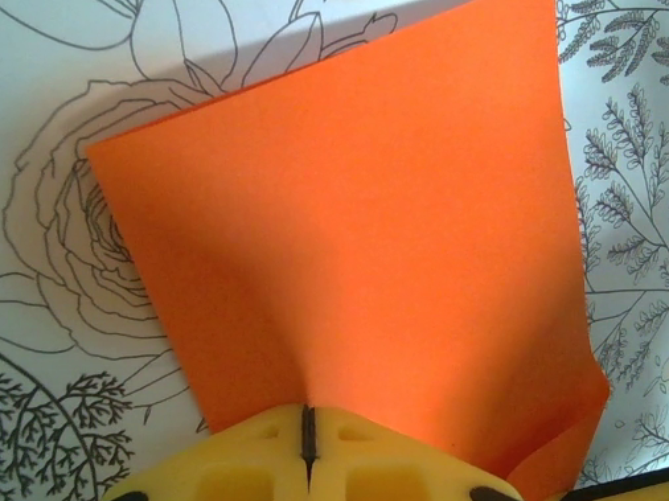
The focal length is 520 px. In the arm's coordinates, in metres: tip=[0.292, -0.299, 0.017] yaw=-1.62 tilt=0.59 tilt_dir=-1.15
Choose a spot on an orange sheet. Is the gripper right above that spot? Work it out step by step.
Orange sheet: pixel (351, 230)
Spot straight below the gripper: (304, 429)
Gap right in the picture ~ 0.009 m
Gap up in the picture ~ 0.036 m
Picture right, in the arm's axes = (cos(yaw), sin(yaw)) = (cos(-1.62), sin(-1.62)) = (-0.049, -0.999)
Picture up, in the arm's axes = (-sin(yaw), cos(yaw)) = (0.999, -0.049)
Move = gap right * picture right + gap up * picture up = 0.009 * (-0.049, -0.999) + 0.036 * (0.999, -0.049) = (0.036, -0.011) m
Goal = tip + move = (0.292, -0.299) + (0.036, -0.011) = (0.328, -0.310) m
Length of the move = sqrt(0.036**2 + (-0.011)**2) = 0.038 m
Lined up (within 0.02 m)? 0.038 >= 0.02, so no
